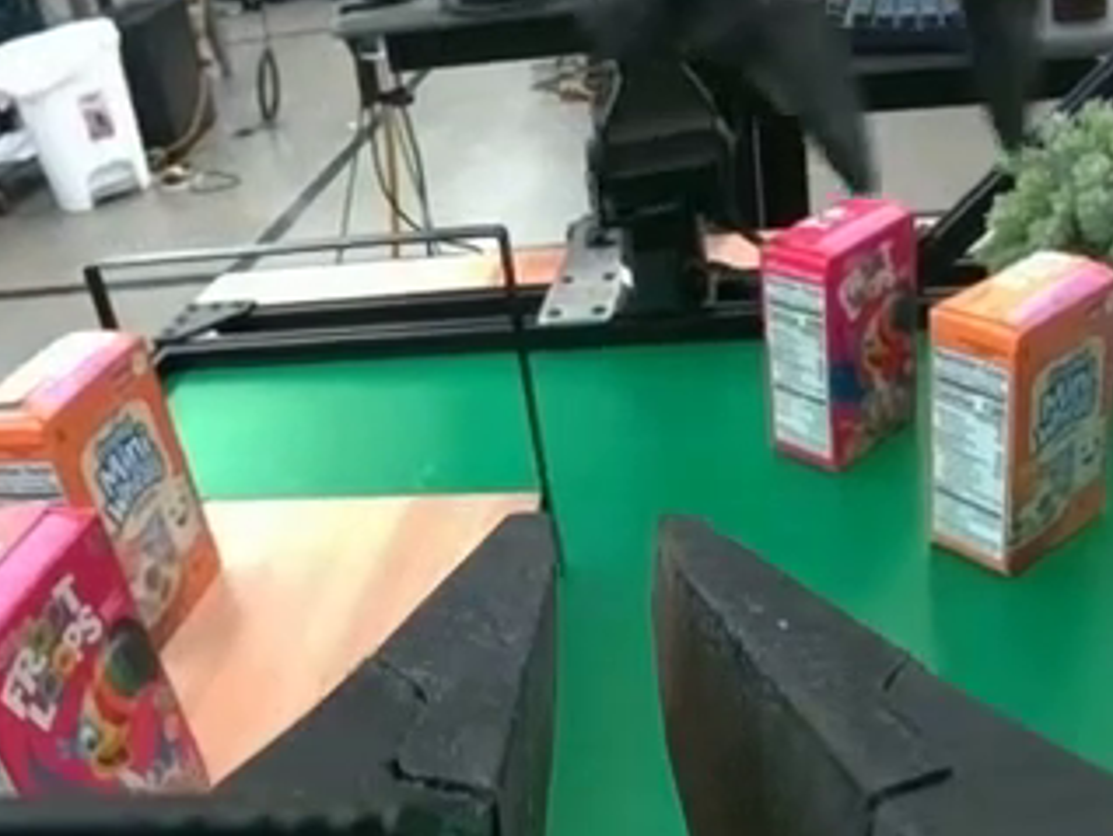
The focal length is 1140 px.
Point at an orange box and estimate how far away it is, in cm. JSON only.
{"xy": [1023, 330], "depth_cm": 44.5}
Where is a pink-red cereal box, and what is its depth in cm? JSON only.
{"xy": [5, 673], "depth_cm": 31.2}
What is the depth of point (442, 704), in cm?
6.8
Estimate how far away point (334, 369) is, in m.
0.793
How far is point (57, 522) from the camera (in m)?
0.348
